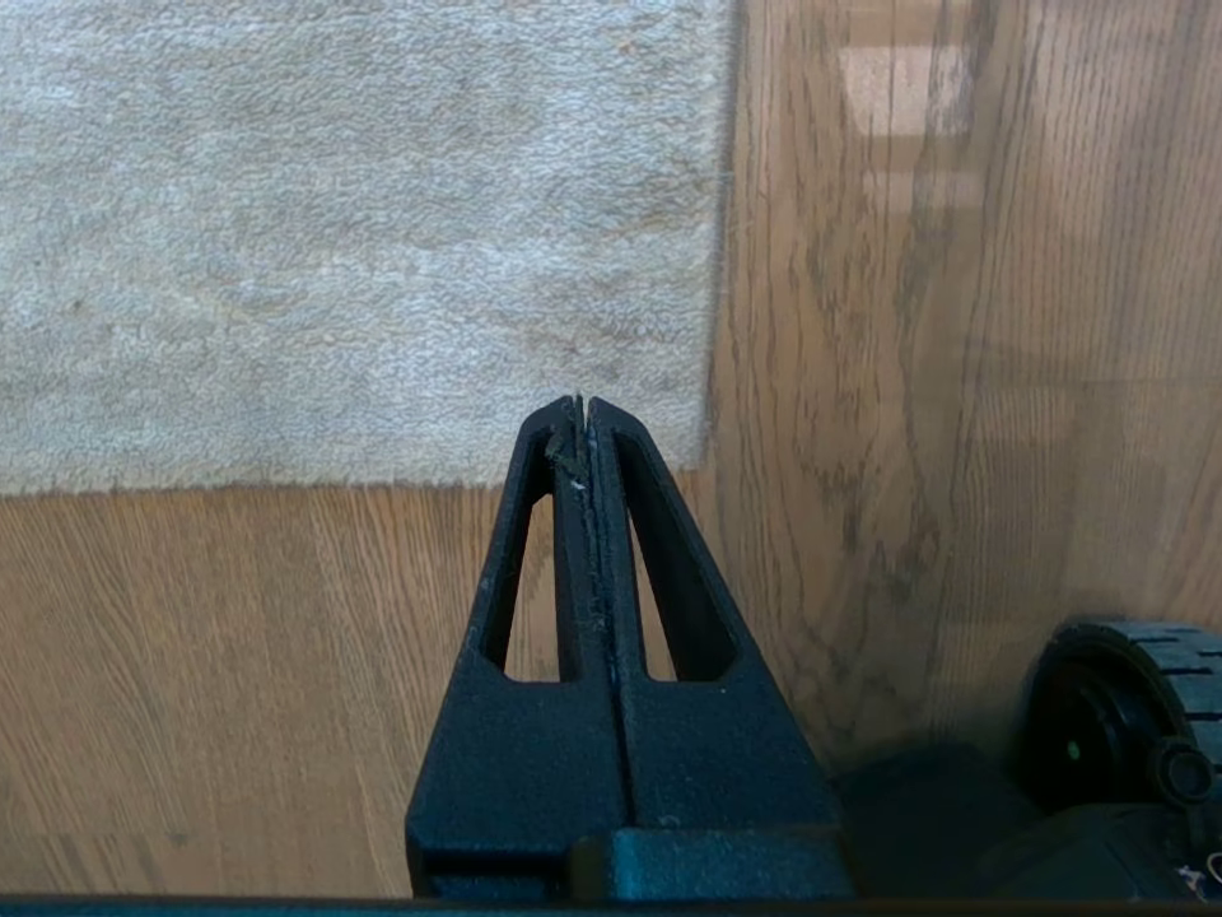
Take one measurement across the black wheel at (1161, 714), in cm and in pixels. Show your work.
Actual size ≈ 9.3 cm
Opposite edges: (1157, 623), (1165, 800)
Size in the image = √((1165 - 1157)² + (800 - 623)²) = 177 px
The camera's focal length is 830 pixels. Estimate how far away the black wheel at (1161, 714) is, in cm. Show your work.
Distance from the camera = focal length · actual size / size in the image = 830 · 9.3 / 177 = 43.6 cm
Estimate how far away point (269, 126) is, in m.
0.41
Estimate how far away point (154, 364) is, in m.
0.46
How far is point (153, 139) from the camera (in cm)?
41.1
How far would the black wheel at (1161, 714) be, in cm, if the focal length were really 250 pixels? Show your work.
Distance from the camera = focal length · actual size / size in the image = 250 · 9.3 / 177 = 13.1 cm
